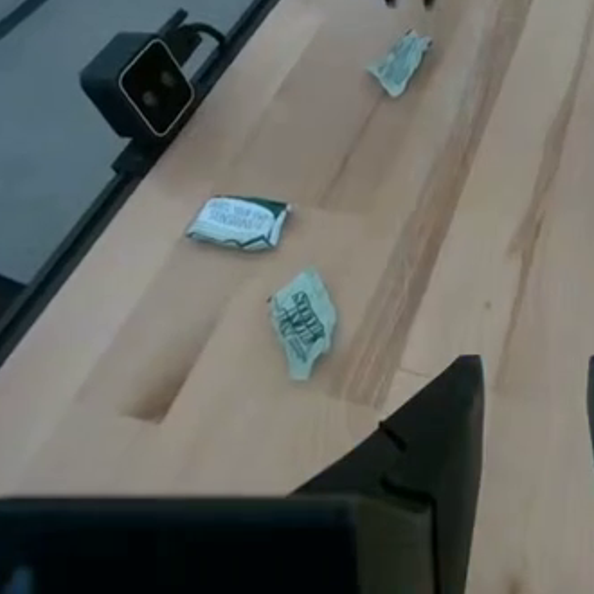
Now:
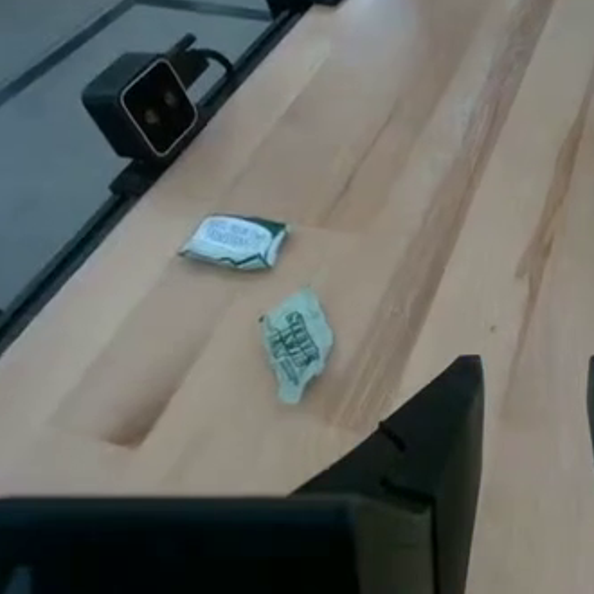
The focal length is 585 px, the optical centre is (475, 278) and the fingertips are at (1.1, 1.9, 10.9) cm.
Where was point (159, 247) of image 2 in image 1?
[166, 228]
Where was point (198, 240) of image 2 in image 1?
[203, 221]
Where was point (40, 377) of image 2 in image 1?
[64, 355]
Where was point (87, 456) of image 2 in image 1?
[113, 431]
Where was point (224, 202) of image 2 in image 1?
[225, 182]
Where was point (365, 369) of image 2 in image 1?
[368, 345]
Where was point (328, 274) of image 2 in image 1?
[330, 254]
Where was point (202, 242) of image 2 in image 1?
[207, 223]
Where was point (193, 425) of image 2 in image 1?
[210, 401]
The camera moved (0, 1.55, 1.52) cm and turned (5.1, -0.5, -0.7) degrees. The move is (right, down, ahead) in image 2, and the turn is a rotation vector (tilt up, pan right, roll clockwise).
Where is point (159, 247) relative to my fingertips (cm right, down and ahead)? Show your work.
Same point in image 1: (166, 228)
Lens distortion: small
With the camera's turn undone = (166, 228) rotated by (-5.1, 0.5, 0.7) degrees = (174, 277)
Shift in y = 277 − 247 = 30 px
Pixels from centre = 277 − 278 = -1 px
Depth = (focal length × move down − pixels from centre × move ahead) ÷ shift = (585 × 1.55 − (-1) × 1.52) ÷ 30 = (906.75 − (-1.52)) ÷ 30 = 908.27 ÷ 30 = 30.3 cm
Right of the camera = (x − centre x) × depth ÷ focal length = (159 − 475) × 30.3 ÷ 585 = -16.4 cm
Down from the camera = (y − centre y) × depth ÷ focal length = (247 − 278) × 30.3 ÷ 585 = -1.6 cm
From the fingertips = (right, down, depth) − fingertips = (-16.4, -1.6, 30.3) − (1.1, 1.9, 10.9) = (-17.5, -3.5, 19.4) cm
Between the fingers? no
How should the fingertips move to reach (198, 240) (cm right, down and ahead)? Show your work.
Same point in image 1: (203, 221)
Lens distortion: small
With the camera's turn undone = (203, 221) rotated by (-5.1, 0.5, 0.7) degrees = (211, 270)
Shift in y = 270 − 240 = 30 px
Pixels from centre = 270 − 278 = -8 px
Depth = (focal length × move down − pixels from centre × move ahead) ÷ shift = (585 × 1.55 − (-8) × 1.52) ÷ 30 = (906.75 − (-12.16)) ÷ 30 = 918.91 ÷ 30 = 30.6 cm
Right of the camera = (x − centre x) × depth ÷ focal length = (198 − 475) × 30.6 ÷ 585 = -14.5 cm
Down from the camera = (y − centre y) × depth ÷ focal length = (240 − 278) × 30.6 ÷ 585 = -2.0 cm
From the fingertips = (right, down, depth) − fingertips = (-14.5, -2.0, 30.6) − (1.1, 1.9, 10.9) = (-15.6, -3.9, 19.7) cm
Between the fingers? no
